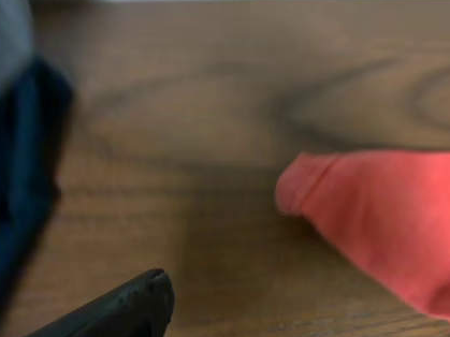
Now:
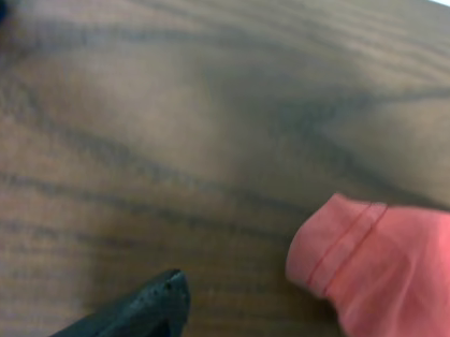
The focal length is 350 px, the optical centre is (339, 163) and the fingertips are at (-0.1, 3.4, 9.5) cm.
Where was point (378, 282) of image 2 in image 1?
[338, 202]
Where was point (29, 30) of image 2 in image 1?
[89, 102]
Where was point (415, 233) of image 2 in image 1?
[362, 168]
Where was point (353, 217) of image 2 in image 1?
[314, 165]
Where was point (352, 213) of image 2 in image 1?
[313, 163]
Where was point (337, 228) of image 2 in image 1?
[306, 174]
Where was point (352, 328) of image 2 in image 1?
[327, 233]
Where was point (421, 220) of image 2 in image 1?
[367, 159]
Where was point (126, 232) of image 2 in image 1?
[178, 208]
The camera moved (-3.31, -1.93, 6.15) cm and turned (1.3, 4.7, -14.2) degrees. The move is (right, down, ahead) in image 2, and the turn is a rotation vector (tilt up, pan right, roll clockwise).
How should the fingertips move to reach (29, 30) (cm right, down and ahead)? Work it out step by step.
Same point in image 1: (89, 102)
Lens distortion: small
Without the rotation = (89, 102) rotated by (-1.3, -4.7, 14.2) degrees = (68, 40)
Shift in x = 68 - 29 = 39 px
Pixels from centre = 68 - 339 = -271 px
Depth = (focal length · move right - pixels from centre · move ahead) / shift = (350 · (-3.31) - (-271) · 6.15) / 39 = (-1158.5 - (-1666.65)) / 39 = 508.15 / 39 = 13.0 cm
Right of the camera = (x - centre x) · depth / focal length = (29 - 339) · 13.0 / 350 = -11.5 cm
Down from the camera = (y - centre y) · depth / focal length = (30 - 163) · 13.0 / 350 = -4.9 cm
Offset = (right, down, depth) - fingertips = (-11.5, -4.9, 13.0) - (-0.1, 3.4, 9.5) = (-11.4, -8.3, 3.5) cm
Would closing now pinch that exact spot? no
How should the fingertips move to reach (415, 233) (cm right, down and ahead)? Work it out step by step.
Same point in image 1: (362, 168)
Lens distortion: small
Without the rotation = (362, 168) rotated by (-1.3, -4.7, 14.2) degrees = (331, 178)
Shift in x = 331 - 415 = -84 px
Pixels from centre = 331 - 339 = -8 px
Depth = (focal length · move right - pixels from centre · move ahead) / shift = (350 · (-3.31) - (-8) · 6.15) / (-84) = (-1158.5 - (-49.2)) / (-84) = -1109.3 / (-84) = 13.2 cm
Right of the camera = (x - centre x) · depth / focal length = (415 - 339) · 13.2 / 350 = 2.9 cm
Down from the camera = (y - centre y) · depth / focal length = (233 - 163) · 13.2 / 350 = 2.6 cm
Offset = (right, down, depth) - fingertips = (2.9, 2.6, 13.2) - (-0.1, 3.4, 9.5) = (3.0, -0.8, 3.7) cm
Would closing now pinch that exact spot? no
